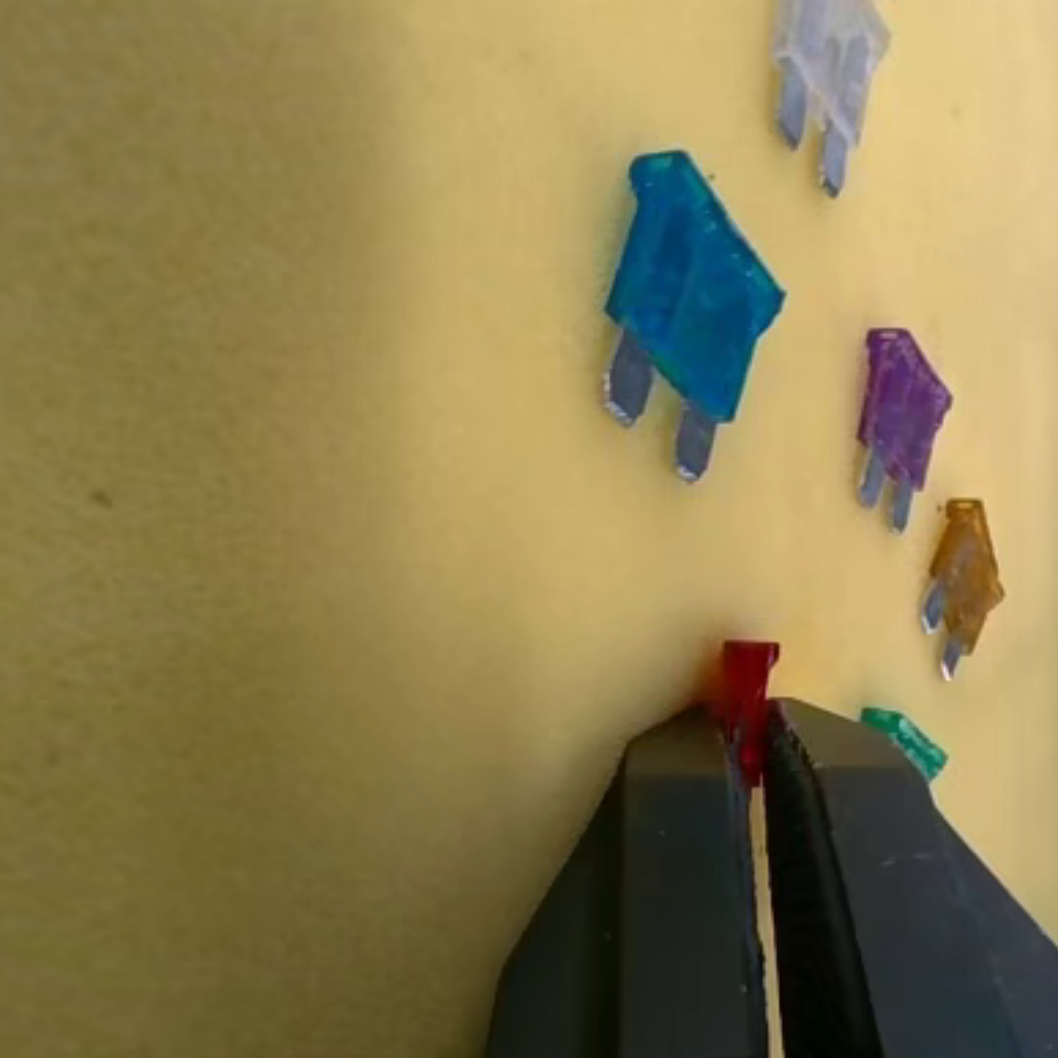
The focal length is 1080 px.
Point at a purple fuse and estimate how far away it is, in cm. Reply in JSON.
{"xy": [906, 403], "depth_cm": 13.6}
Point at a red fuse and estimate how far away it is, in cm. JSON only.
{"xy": [750, 662], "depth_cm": 10.1}
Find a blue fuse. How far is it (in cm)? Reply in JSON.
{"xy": [695, 299], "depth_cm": 9.3}
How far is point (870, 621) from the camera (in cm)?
13.9
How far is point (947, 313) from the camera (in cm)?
16.1
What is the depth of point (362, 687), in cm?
6.9
